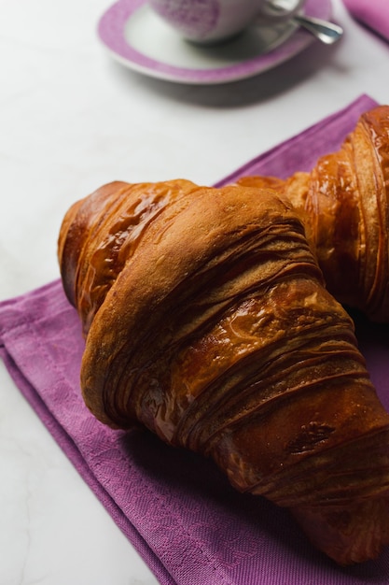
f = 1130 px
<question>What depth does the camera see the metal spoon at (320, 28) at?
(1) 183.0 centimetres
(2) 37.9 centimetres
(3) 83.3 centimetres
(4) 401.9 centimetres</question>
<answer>3</answer>
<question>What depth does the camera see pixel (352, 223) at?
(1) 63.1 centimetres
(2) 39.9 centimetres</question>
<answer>1</answer>
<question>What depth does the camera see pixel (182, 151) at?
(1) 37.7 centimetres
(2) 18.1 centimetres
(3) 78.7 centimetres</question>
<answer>3</answer>
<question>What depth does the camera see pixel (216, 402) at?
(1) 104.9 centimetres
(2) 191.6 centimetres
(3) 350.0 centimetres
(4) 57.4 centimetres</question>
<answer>4</answer>
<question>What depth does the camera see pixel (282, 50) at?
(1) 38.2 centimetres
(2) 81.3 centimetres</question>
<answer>2</answer>
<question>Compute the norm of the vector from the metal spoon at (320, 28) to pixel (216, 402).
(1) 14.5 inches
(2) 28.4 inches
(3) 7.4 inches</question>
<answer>1</answer>
